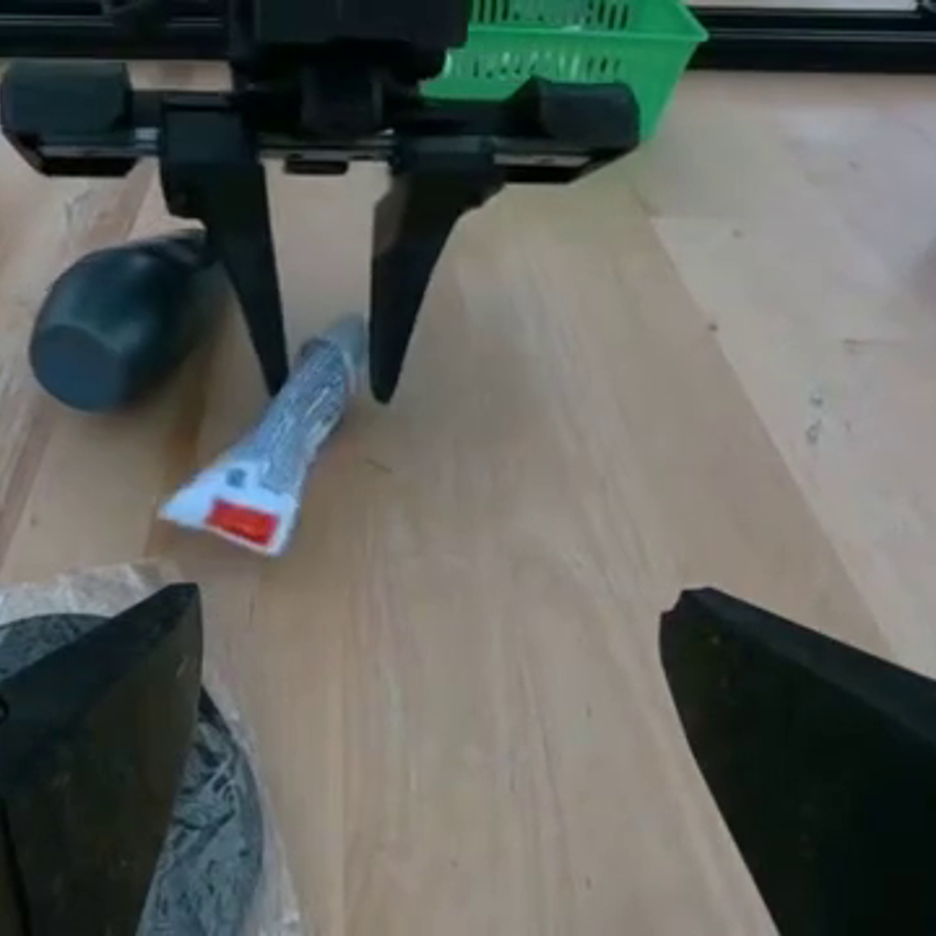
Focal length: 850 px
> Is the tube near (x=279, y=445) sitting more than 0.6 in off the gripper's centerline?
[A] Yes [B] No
[A] Yes
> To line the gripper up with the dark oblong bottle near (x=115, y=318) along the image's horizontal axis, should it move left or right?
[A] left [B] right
[A] left
